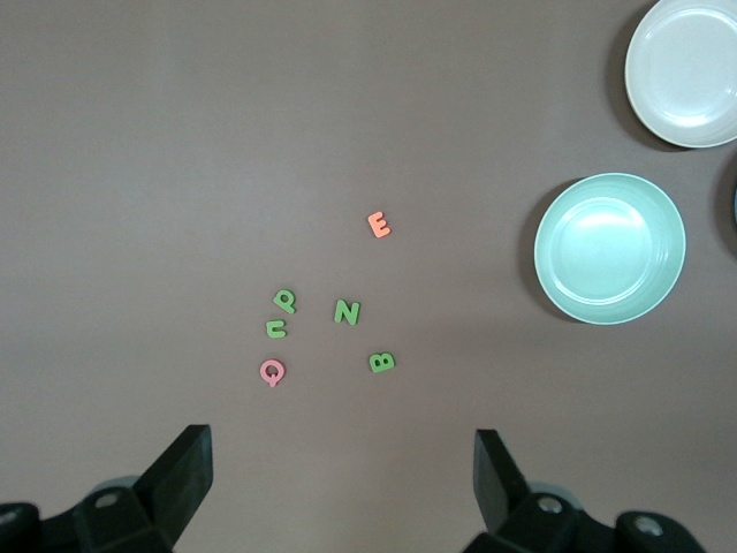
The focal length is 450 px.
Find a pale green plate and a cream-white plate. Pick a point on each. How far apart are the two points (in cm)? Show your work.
Pale green plate: pixel (608, 247), depth: about 59.9 cm
Cream-white plate: pixel (685, 72), depth: about 57.1 cm
Difference across the image: about 23.9 cm
Depth difference = 59.9 - 57.1 = 2.8 cm
Straight-line distance = sqrt(difference across the image^2 + depth difference^2) = sqrt(23.9^2 + 2.8^2) = 24.1 cm
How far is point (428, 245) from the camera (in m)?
0.607
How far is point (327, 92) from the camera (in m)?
0.585
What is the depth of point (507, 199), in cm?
59.8
